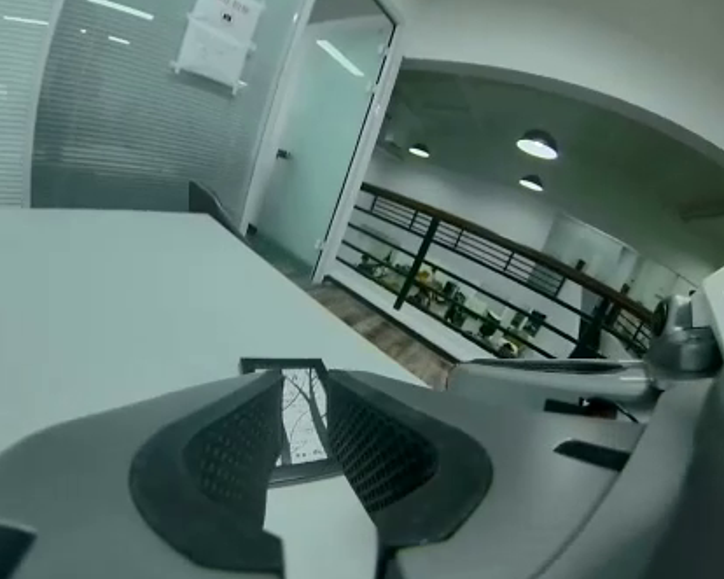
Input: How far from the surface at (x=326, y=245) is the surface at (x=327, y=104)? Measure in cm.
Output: roughly 136.5 cm
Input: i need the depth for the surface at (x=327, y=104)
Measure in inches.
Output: roughly 82.4 in
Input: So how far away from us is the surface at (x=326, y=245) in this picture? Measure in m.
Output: roughly 2.464 m
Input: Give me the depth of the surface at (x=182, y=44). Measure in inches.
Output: roughly 26.6 in
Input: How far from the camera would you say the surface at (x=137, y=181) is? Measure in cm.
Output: roughly 87.4 cm
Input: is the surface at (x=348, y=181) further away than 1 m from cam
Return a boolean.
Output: true
